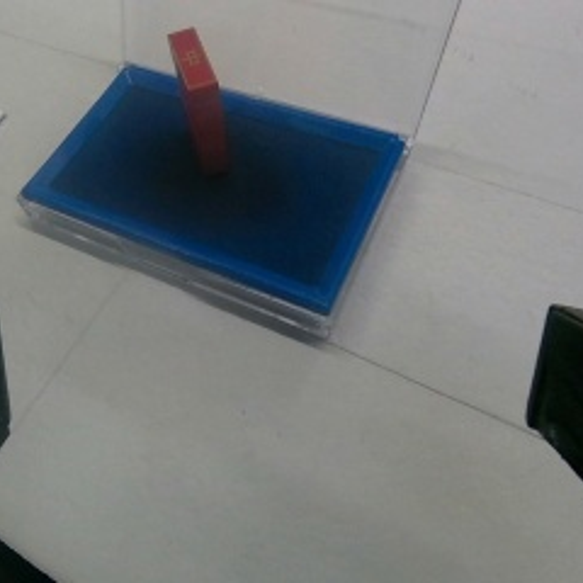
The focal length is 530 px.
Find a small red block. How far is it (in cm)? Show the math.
Location: (197, 100)
Endpoints: (183, 105), (220, 96)
Size in the image = √((220 − 183)² + (105 − 96)²) = 38 px
Actual size ≈ 1.3 cm
Distance = focal length × actual size ÷ size in the image = 530 × 1.3 ÷ 38 = 18.1 cm
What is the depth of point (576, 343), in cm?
8.0
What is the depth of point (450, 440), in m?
0.17
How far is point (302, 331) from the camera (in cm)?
18.8
